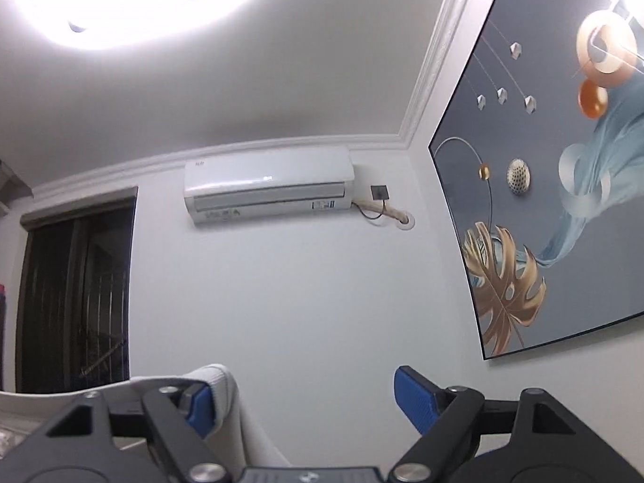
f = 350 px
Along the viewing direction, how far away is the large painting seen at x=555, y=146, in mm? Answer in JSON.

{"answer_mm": 710}

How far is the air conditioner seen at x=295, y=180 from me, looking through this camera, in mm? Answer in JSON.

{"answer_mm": 1559}

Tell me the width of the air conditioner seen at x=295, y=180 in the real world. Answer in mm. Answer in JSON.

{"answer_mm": 320}

